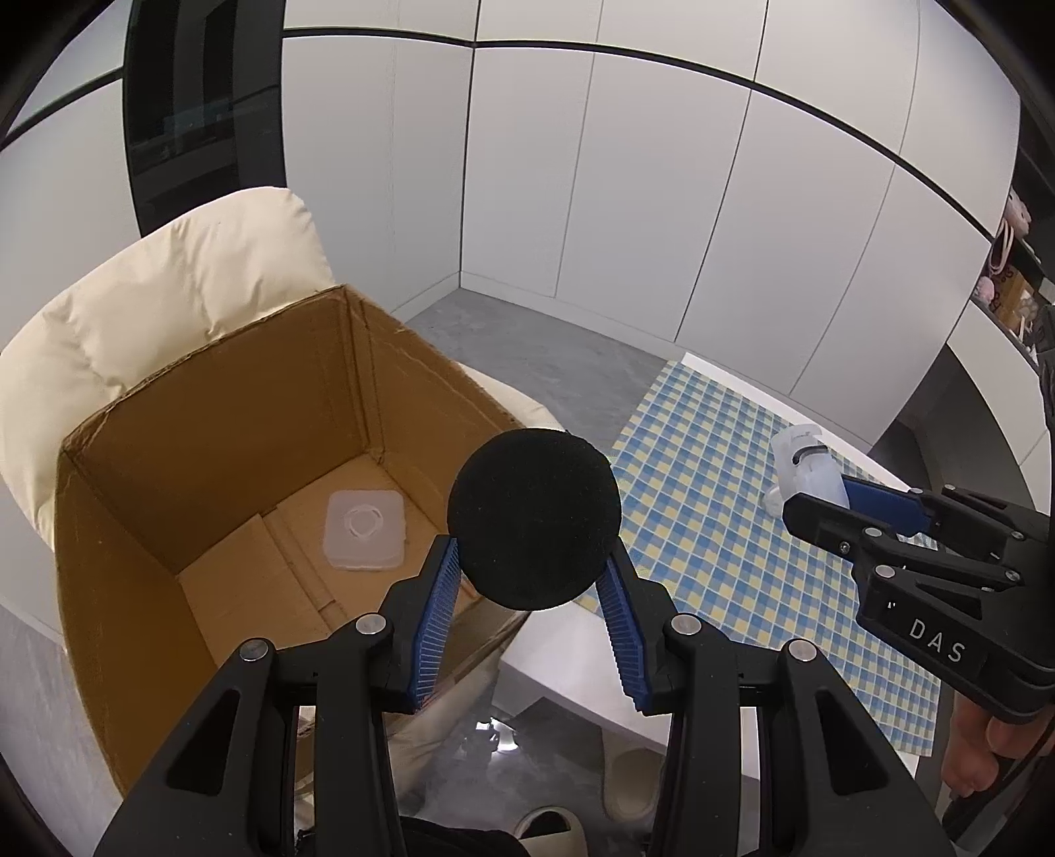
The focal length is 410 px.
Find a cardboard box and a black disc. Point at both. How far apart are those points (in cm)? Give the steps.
Cardboard box: pixel (196, 489), depth ~ 28.7 cm
Black disc: pixel (533, 510), depth ~ 11.6 cm
Offset across the image ~ 31.3 cm
Depth offset = 28.7 - 11.6 = 17.1 cm
Straight-line distance = sqrt(offset across the image**2 + depth offset**2) = sqrt(31.3**2 + 17.1**2) = 35.7 cm
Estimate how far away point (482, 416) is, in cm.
25.8
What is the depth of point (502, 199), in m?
1.27
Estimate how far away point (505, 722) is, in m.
0.62
